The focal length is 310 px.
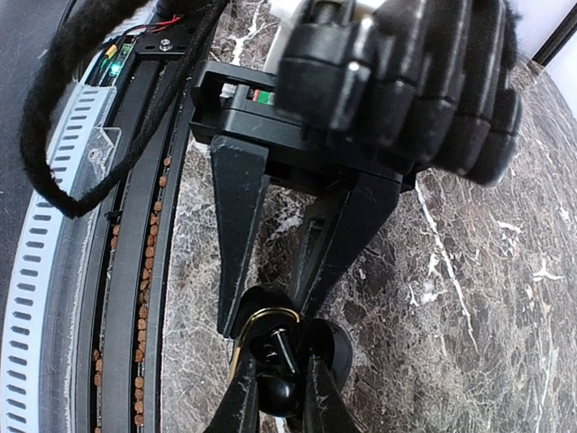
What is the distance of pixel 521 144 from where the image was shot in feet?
1.054

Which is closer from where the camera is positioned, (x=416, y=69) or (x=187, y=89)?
(x=416, y=69)

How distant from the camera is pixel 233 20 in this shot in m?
0.317

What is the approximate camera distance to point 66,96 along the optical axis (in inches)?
9.28

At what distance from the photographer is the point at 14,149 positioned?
0.206 meters

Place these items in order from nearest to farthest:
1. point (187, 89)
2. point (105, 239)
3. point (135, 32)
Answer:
1. point (105, 239)
2. point (187, 89)
3. point (135, 32)

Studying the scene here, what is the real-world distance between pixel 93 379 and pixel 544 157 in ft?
1.861

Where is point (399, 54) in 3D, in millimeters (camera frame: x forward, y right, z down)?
(27, 12, -17)

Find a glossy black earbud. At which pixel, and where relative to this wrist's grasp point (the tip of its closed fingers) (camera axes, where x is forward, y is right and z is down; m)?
[281, 394], offset (-0.018, 0.000, -0.003)

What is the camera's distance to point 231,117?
10.1 centimetres

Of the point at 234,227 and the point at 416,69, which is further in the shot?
the point at 234,227

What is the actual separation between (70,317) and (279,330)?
157mm

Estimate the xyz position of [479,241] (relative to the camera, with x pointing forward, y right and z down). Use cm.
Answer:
(24.5, 18.5, 2.2)

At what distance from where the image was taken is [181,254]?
202 mm

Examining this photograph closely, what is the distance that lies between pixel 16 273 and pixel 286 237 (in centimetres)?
20.9

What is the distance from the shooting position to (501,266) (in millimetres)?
239

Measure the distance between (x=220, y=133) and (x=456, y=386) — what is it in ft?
0.798

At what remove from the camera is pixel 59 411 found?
0.141 metres
